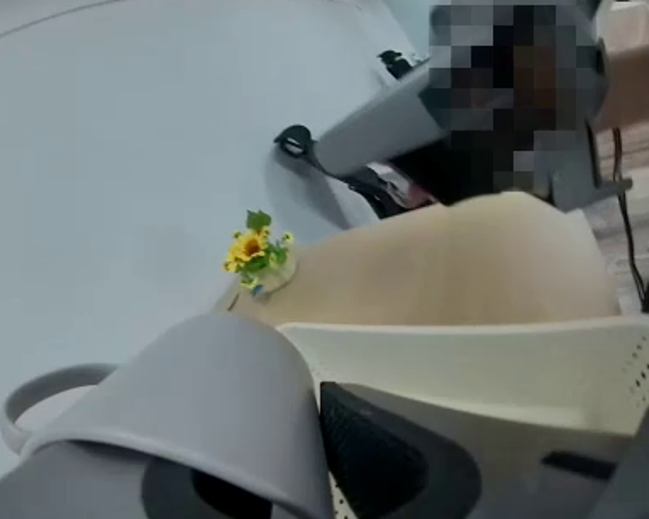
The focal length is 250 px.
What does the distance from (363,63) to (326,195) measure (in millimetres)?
1921

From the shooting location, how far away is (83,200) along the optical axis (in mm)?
593

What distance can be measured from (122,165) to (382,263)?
89.3cm

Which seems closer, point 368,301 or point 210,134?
point 368,301

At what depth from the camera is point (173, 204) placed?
0.83 metres

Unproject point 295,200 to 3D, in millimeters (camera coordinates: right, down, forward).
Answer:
(-147, -306, 1305)

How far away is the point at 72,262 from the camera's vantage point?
55.1cm

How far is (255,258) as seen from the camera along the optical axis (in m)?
0.63

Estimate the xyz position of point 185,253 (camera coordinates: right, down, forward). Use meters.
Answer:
(-0.504, -0.022, 0.849)

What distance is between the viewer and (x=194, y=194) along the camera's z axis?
2.959ft

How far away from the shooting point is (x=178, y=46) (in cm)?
87.9

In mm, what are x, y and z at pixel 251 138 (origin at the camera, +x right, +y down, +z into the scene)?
(-348, -597, 1149)

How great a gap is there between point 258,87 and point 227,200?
0.74 metres

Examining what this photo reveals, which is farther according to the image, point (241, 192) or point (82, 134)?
point (241, 192)

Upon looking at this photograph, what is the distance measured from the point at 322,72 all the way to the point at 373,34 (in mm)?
1996

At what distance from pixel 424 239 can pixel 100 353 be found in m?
0.93

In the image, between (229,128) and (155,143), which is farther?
(229,128)

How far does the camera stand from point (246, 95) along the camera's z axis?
3.804 ft

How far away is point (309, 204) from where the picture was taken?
1.38 meters

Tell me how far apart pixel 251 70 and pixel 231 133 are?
19.61 inches

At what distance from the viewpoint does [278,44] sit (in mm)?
1404

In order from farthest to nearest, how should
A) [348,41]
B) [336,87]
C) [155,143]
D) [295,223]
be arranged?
[348,41] > [336,87] > [295,223] > [155,143]

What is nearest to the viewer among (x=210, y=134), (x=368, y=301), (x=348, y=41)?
(x=368, y=301)
